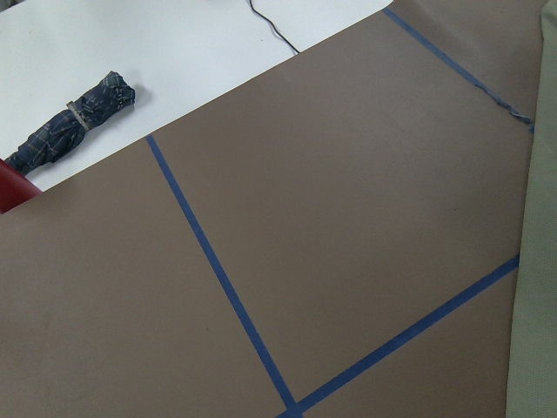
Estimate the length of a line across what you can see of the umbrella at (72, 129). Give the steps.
Physical size ≈ 5.7 cm
Edge pixels: (60, 113), (81, 140)
Size in pixels = √((81 − 60)² + (140 − 113)²) = 34 px
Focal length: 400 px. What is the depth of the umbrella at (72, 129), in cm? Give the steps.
Distance = focal length × physical size ÷ size in pixels = 400 × 5.7 ÷ 34 = 67.1 cm
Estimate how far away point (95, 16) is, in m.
0.883
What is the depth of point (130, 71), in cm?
78.2
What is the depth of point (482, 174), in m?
0.462
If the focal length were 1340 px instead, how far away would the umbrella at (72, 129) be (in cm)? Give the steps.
Distance = focal length × physical size ÷ size in pixels = 1340 × 5.7 ÷ 34 = 224.6 cm
